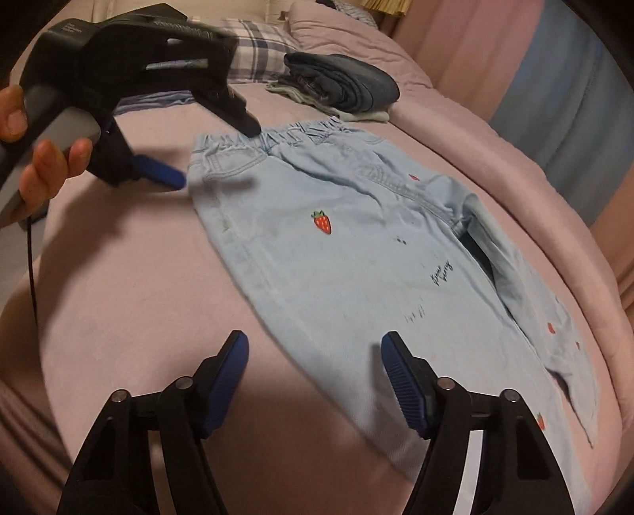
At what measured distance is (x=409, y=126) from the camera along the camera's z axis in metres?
0.453

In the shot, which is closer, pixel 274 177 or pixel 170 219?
pixel 170 219

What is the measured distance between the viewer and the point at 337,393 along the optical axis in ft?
0.338

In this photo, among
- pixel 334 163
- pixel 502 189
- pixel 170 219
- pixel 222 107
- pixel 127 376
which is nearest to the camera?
pixel 127 376

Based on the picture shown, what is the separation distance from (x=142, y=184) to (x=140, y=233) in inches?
2.39

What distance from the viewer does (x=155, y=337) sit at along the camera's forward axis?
3.63 inches

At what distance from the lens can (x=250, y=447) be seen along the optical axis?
0.256 ft

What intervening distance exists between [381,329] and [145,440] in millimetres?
127

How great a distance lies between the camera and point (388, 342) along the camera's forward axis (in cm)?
10.4

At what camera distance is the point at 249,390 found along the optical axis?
0.307 feet

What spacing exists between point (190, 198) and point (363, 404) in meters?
0.171

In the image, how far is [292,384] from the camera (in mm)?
101

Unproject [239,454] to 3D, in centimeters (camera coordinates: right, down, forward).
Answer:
(-3.1, 7.6, 7.4)

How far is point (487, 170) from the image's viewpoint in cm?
38.1

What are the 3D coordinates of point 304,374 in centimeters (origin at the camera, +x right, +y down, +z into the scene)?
(-0.5, 4.8, 10.6)

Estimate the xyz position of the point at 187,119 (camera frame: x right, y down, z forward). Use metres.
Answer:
(-0.171, -0.200, 0.242)

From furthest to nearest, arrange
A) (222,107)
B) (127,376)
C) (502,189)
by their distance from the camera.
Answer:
(502,189) > (222,107) > (127,376)

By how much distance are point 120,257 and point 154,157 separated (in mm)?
128

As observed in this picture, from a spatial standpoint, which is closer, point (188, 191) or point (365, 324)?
point (365, 324)

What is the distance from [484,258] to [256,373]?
228 mm

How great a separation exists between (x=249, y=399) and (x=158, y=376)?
0.138ft

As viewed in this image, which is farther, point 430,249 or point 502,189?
point 502,189

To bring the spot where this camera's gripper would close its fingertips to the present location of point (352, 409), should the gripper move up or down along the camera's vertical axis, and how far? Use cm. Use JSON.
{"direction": "down", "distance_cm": 2.9}

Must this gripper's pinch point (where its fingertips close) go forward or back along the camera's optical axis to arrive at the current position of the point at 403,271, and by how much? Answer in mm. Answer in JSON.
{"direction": "forward", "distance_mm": 37}

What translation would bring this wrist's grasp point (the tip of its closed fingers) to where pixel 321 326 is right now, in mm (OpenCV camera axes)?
(2, -7, -7)

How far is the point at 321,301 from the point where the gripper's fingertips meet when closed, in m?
0.020

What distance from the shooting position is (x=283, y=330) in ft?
0.377
